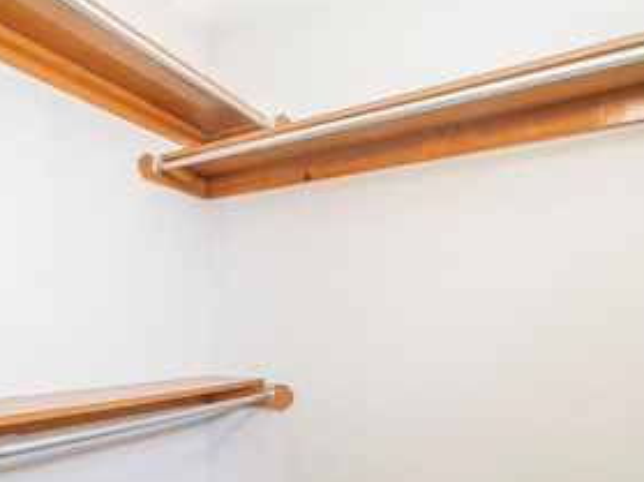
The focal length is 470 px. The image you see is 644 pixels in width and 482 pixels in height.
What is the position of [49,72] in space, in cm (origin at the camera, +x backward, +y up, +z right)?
(-126, 43, -74)

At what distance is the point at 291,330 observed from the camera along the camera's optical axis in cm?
160

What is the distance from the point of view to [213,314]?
1.73 m

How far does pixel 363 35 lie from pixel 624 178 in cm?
86

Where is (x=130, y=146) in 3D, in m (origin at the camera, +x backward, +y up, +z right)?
(-1.51, 0.28, -0.63)

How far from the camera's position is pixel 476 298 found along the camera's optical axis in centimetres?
140

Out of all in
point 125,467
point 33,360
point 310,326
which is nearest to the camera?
point 33,360

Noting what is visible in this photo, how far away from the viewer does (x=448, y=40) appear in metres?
1.60

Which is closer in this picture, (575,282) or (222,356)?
(575,282)

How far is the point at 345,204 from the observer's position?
1.60m

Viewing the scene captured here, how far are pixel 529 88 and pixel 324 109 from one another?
0.65m

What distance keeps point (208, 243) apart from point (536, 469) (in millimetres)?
1271

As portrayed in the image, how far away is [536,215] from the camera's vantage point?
1395 mm

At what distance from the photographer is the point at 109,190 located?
1.41 meters

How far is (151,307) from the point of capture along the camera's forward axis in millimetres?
1497

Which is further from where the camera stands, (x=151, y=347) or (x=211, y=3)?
(x=211, y=3)

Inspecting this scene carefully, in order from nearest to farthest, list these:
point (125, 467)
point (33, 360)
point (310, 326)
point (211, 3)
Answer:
point (33, 360), point (125, 467), point (310, 326), point (211, 3)

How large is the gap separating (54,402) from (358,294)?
3.10 feet

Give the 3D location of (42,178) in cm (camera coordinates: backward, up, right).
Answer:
(-121, 16, -77)

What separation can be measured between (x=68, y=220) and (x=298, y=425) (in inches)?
38.4

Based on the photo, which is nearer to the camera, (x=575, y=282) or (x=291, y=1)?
(x=575, y=282)

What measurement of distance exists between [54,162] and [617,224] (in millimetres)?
1447

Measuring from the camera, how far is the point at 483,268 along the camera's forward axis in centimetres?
141
